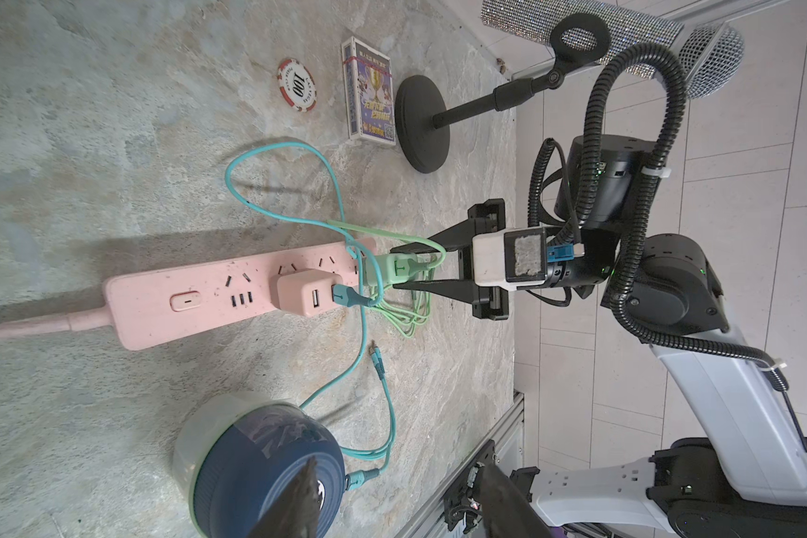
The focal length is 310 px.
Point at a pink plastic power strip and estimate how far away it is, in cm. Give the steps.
Location: (169, 303)
Edge pixels: (155, 270), (166, 341)
Span in the image = √((166 − 155)² + (341 − 270)²) = 72 px
True span ≈ 4.3 cm
Depth = focal length × true span / span in the image = 310 × 4.3 / 72 = 18.5 cm
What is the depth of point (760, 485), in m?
0.299
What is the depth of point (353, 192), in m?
0.349
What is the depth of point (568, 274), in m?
0.301
